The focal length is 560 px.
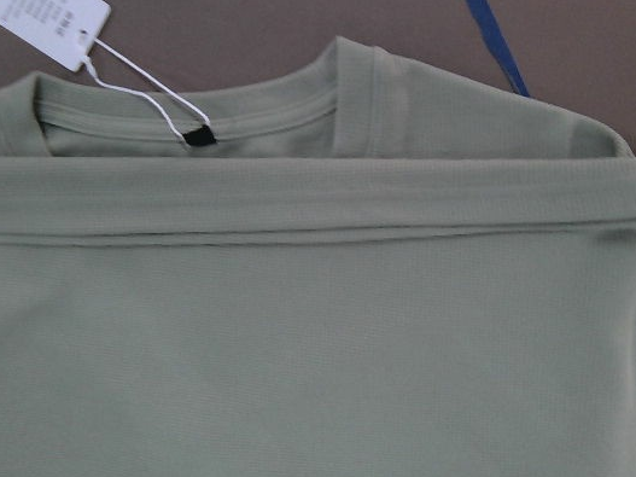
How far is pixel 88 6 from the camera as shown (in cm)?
29.8

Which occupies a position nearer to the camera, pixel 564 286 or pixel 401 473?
pixel 564 286

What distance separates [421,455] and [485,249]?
126mm

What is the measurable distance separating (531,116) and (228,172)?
0.17 meters

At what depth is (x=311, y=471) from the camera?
1.082 ft

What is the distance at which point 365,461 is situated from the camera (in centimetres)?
32.8

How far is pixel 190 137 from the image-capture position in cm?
30.6

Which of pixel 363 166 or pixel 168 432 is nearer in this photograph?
pixel 363 166

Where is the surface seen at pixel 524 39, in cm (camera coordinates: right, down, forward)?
(10.9, -10.6, 29.0)

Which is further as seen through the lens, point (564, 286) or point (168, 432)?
point (168, 432)

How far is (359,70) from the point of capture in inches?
11.72

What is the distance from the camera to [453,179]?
0.30 m

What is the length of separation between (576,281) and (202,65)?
0.24 meters

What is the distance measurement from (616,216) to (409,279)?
0.379ft

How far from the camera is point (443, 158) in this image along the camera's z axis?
0.989 feet

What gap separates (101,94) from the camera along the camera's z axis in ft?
0.99

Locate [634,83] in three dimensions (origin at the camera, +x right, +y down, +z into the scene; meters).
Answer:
(0.169, -0.082, 0.290)

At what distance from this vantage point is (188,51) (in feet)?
0.99

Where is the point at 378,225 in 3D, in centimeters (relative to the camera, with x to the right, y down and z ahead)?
(3.4, -0.7, 30.8)

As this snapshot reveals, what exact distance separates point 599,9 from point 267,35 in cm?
17.6

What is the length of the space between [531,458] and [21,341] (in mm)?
302
